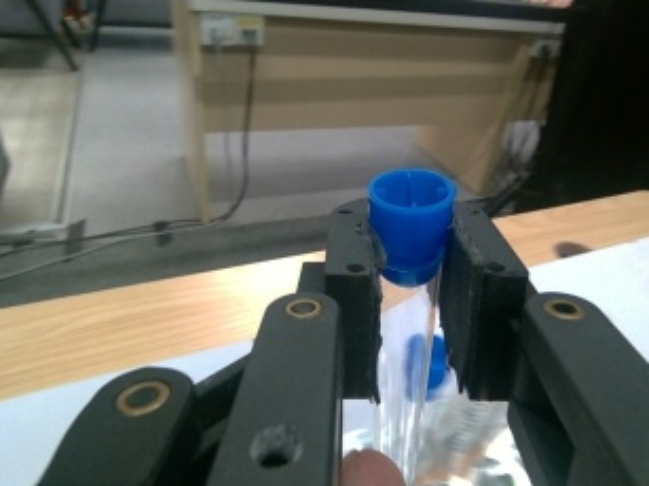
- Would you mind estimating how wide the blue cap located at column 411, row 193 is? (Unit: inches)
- 0.6 inches.
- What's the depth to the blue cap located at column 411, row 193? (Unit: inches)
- 4.6 inches.
